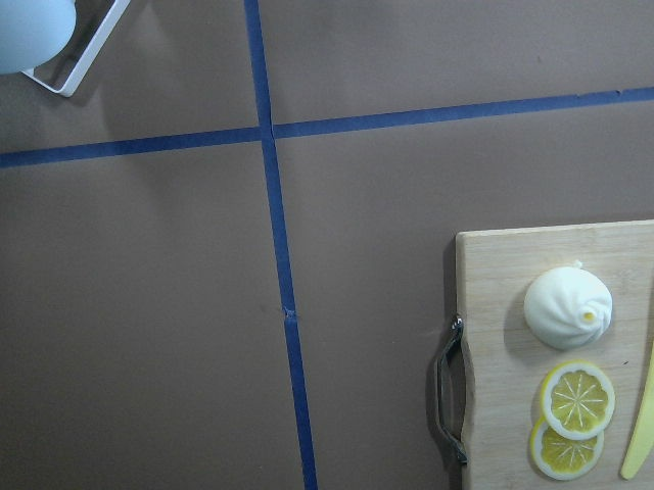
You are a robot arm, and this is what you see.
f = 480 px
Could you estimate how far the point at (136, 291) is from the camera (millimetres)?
It's 345 millimetres away.
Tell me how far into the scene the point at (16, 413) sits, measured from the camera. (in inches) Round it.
The point at (16, 413) sits about 14 inches away.
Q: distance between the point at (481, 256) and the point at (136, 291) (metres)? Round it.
The distance is about 0.25 metres.
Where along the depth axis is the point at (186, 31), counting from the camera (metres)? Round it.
I'd say 0.33 metres.
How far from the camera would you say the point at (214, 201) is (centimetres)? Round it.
Its depth is about 34 centimetres.
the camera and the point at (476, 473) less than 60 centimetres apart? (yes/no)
Yes.
